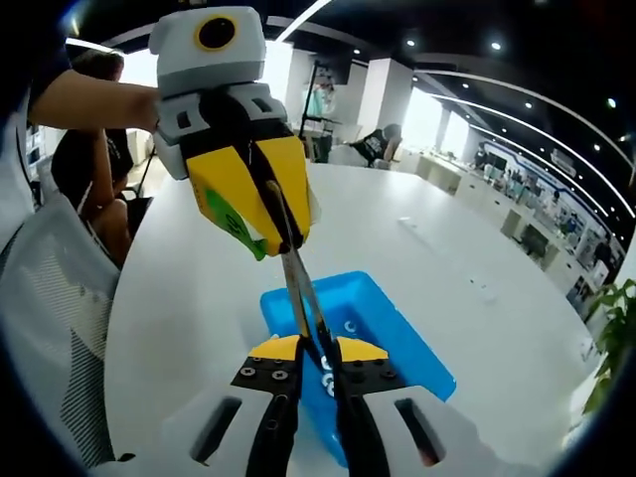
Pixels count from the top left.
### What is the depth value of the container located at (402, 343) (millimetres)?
182 millimetres

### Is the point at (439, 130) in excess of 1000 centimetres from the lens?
No

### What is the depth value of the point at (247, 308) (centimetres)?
22.4 centimetres

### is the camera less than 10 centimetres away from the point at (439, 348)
No

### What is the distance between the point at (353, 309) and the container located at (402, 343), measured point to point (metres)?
0.076 metres

